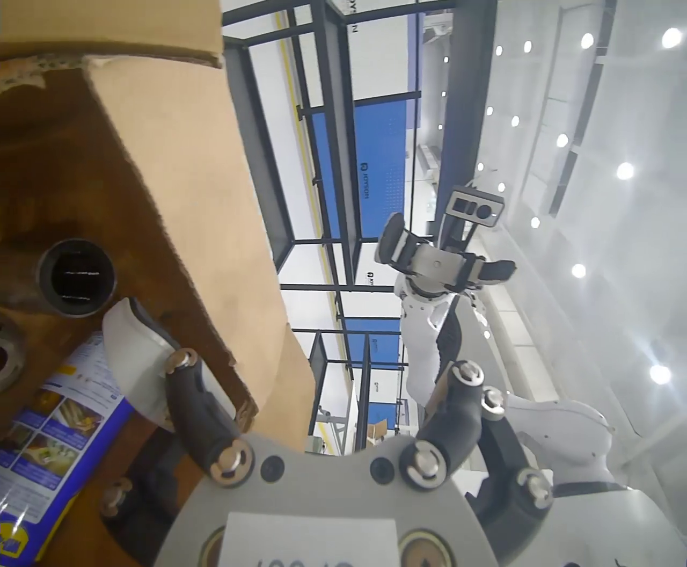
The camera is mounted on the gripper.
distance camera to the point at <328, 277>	12 feet
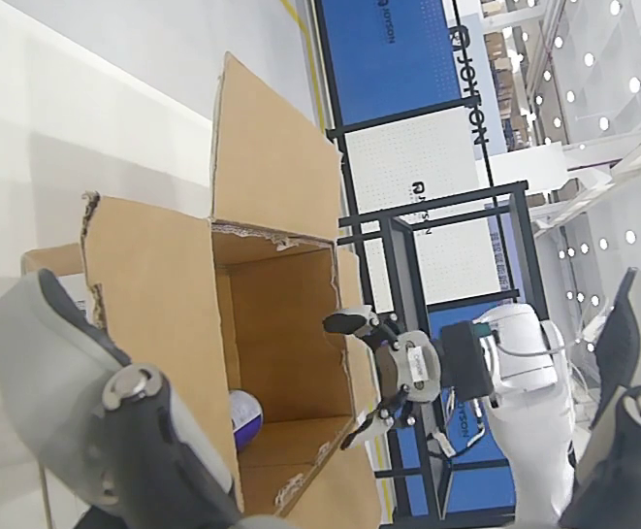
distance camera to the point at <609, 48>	15 feet
